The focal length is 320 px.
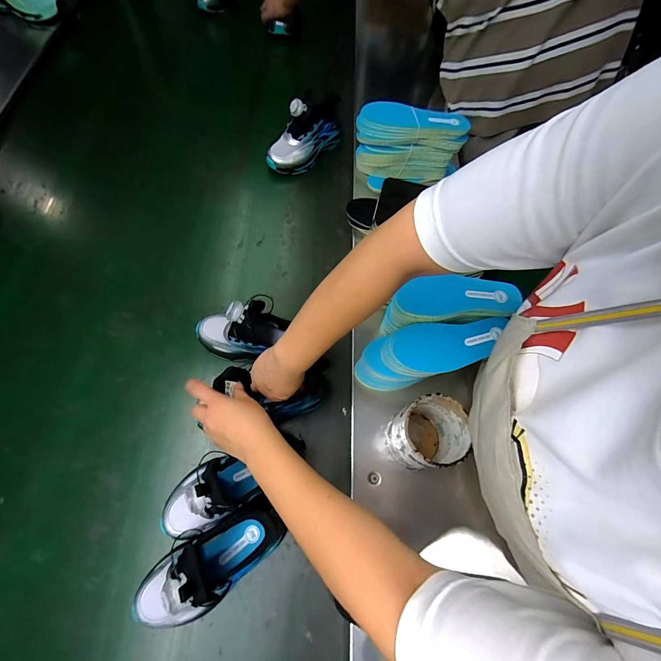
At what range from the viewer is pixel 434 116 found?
60.9cm

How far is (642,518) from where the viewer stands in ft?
0.524

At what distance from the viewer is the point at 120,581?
0.416 m

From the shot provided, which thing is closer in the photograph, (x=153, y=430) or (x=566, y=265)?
(x=566, y=265)

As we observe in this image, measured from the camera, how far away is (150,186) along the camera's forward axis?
2.131 ft

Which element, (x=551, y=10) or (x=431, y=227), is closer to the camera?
(x=431, y=227)

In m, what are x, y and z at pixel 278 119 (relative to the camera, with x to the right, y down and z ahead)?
(-0.124, -0.509, 0.782)

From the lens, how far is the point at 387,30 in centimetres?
105.5

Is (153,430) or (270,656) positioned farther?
(153,430)

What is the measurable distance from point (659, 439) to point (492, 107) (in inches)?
31.33

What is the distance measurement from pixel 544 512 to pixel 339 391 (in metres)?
0.355

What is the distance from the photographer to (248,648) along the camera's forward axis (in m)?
0.395

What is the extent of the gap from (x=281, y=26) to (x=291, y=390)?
3.216ft

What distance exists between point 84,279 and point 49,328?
0.100 metres

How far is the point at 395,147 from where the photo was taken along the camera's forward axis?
62.8cm

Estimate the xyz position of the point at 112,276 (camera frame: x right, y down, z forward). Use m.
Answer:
(-0.392, -0.097, 0.584)

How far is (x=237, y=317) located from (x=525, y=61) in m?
0.738

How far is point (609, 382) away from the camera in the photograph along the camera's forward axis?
173mm

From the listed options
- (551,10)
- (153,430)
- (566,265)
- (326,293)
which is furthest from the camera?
(551,10)

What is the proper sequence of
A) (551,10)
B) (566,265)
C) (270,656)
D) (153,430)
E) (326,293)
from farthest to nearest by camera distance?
(551,10)
(153,430)
(270,656)
(326,293)
(566,265)

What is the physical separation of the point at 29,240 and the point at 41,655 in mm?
639

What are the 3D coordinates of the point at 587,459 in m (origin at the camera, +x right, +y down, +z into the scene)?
(0.141, 0.071, 0.178)

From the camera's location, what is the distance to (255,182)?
69.2 cm
